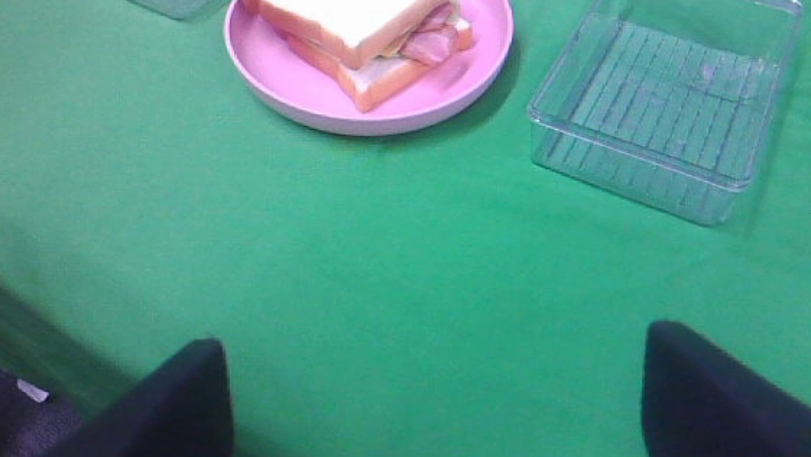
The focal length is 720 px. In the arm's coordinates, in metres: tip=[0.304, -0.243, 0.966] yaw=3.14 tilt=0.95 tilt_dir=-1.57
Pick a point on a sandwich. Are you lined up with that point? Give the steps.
Sandwich: pixel (353, 9)
Where the gripper would land if it went straight down: below the image
Offset right in the image ≈ -0.042 m
Offset up in the image ≈ 0.332 m
Image right, in the arm's axes = (cos(yaw), sin(yaw)) = (cos(3.14), sin(3.14)) = (-1.000, 0.002)
Image up, in the arm's axes = (-sin(yaw), cos(yaw)) = (-0.002, -1.000)
Move = offset right * image right + offset up * image up = -0.042 * (-1.000, 0.002) + 0.332 * (-0.002, -1.000) = (0.041, -0.332) m
Goal = tip + move = (0.304, -0.243) + (0.041, -0.332) = (0.345, -0.575) m
Distance to move = sqrt(0.041^2 + (-0.332)^2) = 0.335 m
Lined up (within 0.02 m)? 0.335 >= 0.02, so no
